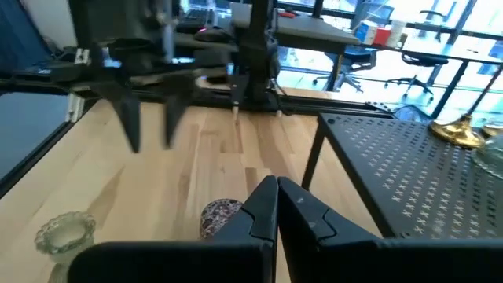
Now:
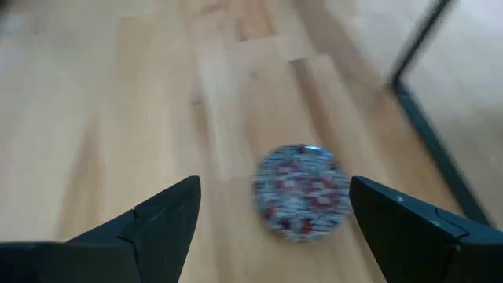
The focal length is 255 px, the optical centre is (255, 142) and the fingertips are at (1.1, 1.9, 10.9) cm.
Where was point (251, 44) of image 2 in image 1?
[226, 155]
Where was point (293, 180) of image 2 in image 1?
[223, 212]
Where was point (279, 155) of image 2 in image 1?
[221, 201]
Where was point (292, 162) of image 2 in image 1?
[226, 205]
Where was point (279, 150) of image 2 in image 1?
[222, 199]
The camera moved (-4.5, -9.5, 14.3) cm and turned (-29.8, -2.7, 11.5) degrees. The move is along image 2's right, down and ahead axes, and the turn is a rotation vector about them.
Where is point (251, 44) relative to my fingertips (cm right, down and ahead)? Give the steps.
In image 1: (226, 155)
Lens distortion: small
Corrected for the turn = (226, 155) rotated by (29.8, 2.7, -11.5) degrees = (225, 19)
Disparity in x = 225 - 251 = -26 px
Pixels from centre = 225 - 255 = -30 px
Depth = (focal length · move right - pixels from centre · move ahead) / disparity = (255 · (-4.5) - (-30) · 14.3) / (-26) = (-1147.5 - (-429)) / (-26) = -718.5 / (-26) = 27.6 cm
Right of the camera = (x - centre x) · depth / focal length = (251 - 255) · 27.6 / 255 = -0.4 cm
Down from the camera = (y - centre y) · depth / focal length = (44 - 142) · 27.6 / 255 = -10.6 cm
From the fingertips = (right, down, depth) - fingertips = (-0.4, -10.6, 27.6) - (1.1, 1.9, 10.9) = (-1.5, -12.5, 16.7) cm
Is that point where the fingertips would close? no
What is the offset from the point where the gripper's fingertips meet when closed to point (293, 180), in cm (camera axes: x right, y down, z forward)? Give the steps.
In image 1: (223, 212)
Lens distortion: small
Corrected for the turn = (223, 212) rotated by (29.8, 2.7, -11.5) degrees = (237, 81)
Disparity in y = 81 - 180 = -99 px
Pixels from centre = 81 - 142 = -61 px
Depth = (focal length · move down - pixels from centre · move ahead) / disparity = (255 · (-9.5) - (-61) · 14.3) / (-99) = (-2422.5 - (-872.3)) / (-99) = -1550.2 / (-99) = 15.7 cm
Right of the camera = (x - centre x) · depth / focal length = (293 - 255) · 15.7 / 255 = 2.3 cm
Down from the camera = (y - centre y) · depth / focal length = (180 - 142) · 15.7 / 255 = 2.3 cm
From the fingertips = (right, down, depth) - fingertips = (2.3, 2.3, 15.7) - (1.1, 1.9, 10.9) = (1.2, 0.4, 4.8) cm
Is that point where the fingertips would close? no
